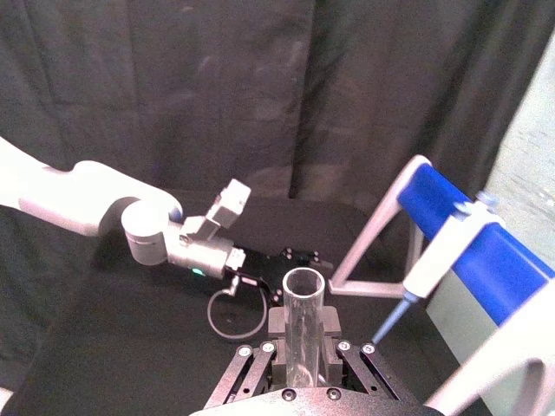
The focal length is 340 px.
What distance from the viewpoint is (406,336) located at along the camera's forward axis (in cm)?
56.7

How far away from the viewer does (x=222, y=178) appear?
88.6 centimetres

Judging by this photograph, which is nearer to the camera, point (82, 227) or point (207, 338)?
point (82, 227)

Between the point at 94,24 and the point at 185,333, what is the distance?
0.657 m

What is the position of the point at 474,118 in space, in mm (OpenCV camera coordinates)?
(474, -217, 811)

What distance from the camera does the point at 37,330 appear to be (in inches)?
47.47

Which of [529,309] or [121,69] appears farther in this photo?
[121,69]

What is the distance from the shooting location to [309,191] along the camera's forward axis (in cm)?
94.3

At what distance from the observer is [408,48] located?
756 millimetres

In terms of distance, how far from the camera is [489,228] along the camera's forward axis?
361 millimetres

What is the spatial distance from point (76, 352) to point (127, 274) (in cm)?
15.7

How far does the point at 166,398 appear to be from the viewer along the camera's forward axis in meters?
0.418

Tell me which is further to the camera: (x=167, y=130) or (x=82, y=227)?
(x=167, y=130)

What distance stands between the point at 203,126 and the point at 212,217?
1.583 feet

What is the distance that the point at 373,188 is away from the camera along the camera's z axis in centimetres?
93.5

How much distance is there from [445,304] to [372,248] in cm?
39.9

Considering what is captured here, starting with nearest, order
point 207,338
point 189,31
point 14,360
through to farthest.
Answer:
point 207,338 < point 189,31 < point 14,360

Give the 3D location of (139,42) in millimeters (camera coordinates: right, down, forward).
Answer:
(-294, -355, 724)

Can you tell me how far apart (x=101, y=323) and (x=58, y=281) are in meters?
0.740

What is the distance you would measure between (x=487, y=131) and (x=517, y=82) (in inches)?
4.55

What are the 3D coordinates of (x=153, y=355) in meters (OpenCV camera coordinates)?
(-0.168, 0.201, 0.463)

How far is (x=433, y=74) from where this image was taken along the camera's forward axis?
77.8cm

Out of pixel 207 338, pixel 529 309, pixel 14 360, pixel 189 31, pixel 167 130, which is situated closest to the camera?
pixel 529 309
